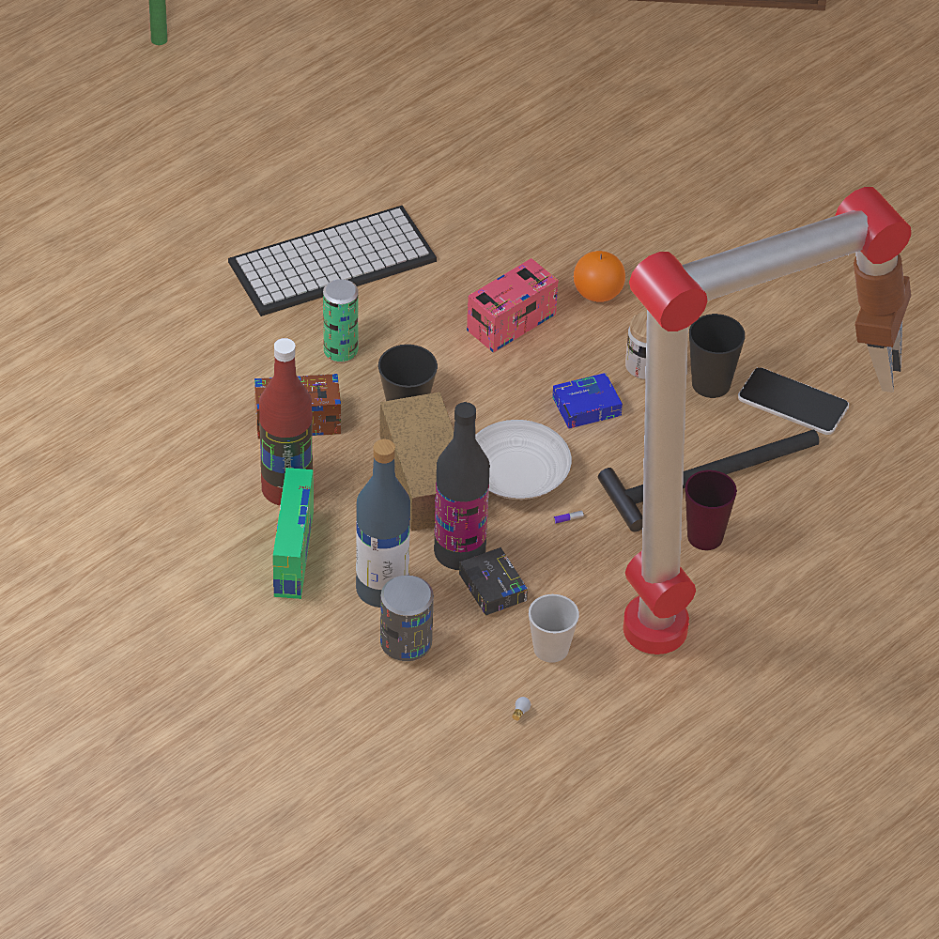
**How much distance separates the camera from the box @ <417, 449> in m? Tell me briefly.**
Its depth is about 5.03 m.

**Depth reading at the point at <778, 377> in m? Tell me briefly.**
I'd estimate 5.24 m.

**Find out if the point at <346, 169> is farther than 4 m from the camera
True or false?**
True

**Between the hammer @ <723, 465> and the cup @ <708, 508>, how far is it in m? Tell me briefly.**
I get 0.18 m.

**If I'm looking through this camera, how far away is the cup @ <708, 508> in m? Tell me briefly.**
I'd estimate 4.92 m.

